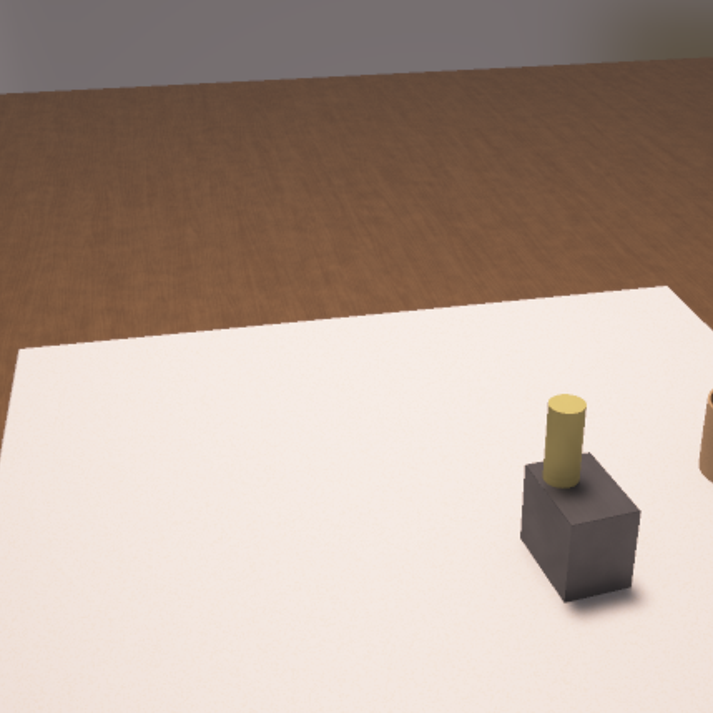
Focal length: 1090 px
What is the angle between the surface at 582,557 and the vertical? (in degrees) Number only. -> 0
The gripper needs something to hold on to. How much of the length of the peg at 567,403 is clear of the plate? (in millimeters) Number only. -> 69
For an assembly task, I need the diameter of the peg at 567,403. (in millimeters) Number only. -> 30
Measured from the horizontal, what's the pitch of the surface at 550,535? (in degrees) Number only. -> 90
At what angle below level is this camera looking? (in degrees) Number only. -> 28
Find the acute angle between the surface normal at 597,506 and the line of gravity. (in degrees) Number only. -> 0
